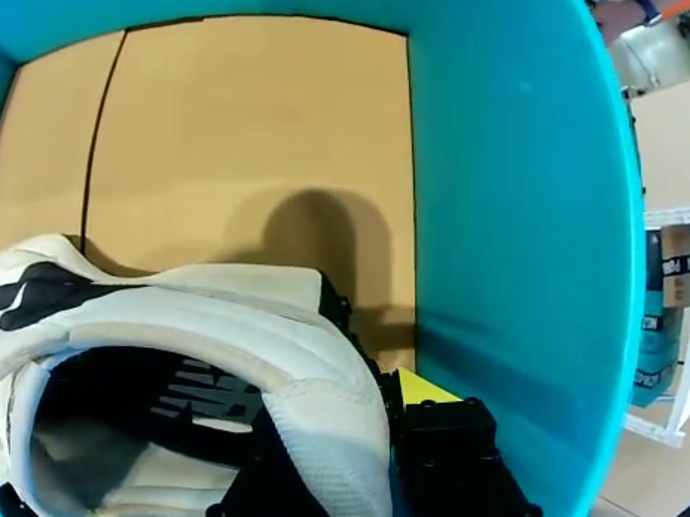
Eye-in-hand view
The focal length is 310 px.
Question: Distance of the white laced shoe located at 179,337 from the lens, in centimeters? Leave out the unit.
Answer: 7.3

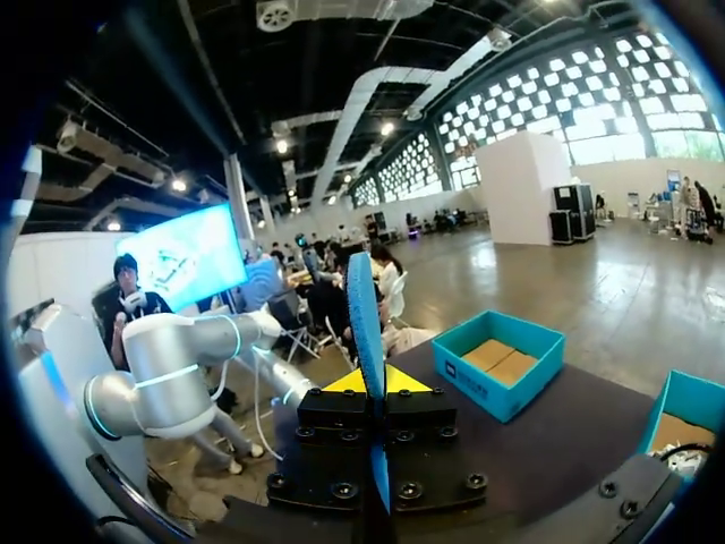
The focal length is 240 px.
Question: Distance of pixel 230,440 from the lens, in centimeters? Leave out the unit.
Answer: 121.5

